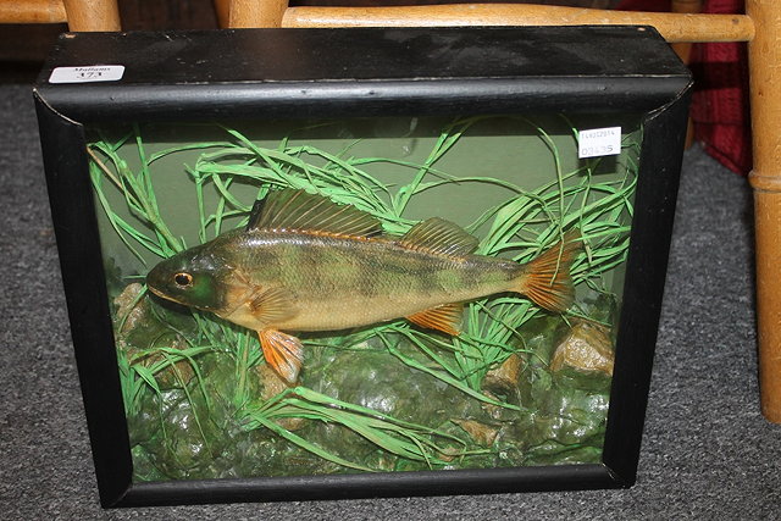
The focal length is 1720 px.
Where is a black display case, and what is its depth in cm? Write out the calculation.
Pixel: (395, 168)
Endpoints: (64, 261), (669, 242)
Span in the image = √((669 − 64)² + (261 − 242)²) = 605 px
Physical span ≈ 40.9 cm
Distance from the camera = focal length × physical span ÷ span in the image = 1720 × 40.9 ÷ 605 = 116.3 cm
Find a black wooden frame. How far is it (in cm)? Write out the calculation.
Pixel: (361, 90)
Endpoints: (54, 212), (679, 168)
Span in the image = √((679 − 54)² + (212 − 168)²) = 627 px
Physical span ≈ 40.8 cm
Distance from the camera = focal length × physical span ÷ span in the image = 1720 × 40.8 ÷ 627 = 111.9 cm
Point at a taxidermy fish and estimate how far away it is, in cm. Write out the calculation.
Pixel: (348, 273)
Endpoints: (147, 277), (568, 273)
Span in the image = √((568 − 147)² + (277 − 273)²) = 421 px
Physical span ≈ 28.4 cm
Distance from the camera = focal length × physical span ÷ span in the image = 1720 × 28.4 ÷ 421 = 116.0 cm
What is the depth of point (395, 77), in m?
1.091
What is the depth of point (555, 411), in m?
1.233
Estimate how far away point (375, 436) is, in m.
1.218
